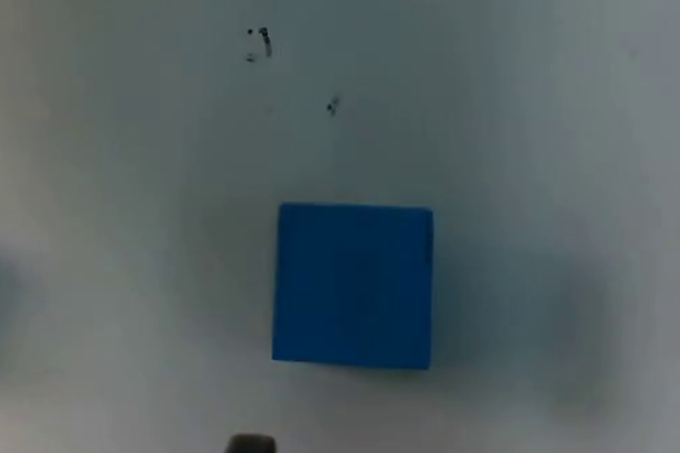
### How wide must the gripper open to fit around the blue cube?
About 5 centimetres

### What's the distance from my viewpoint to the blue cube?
About 26 centimetres

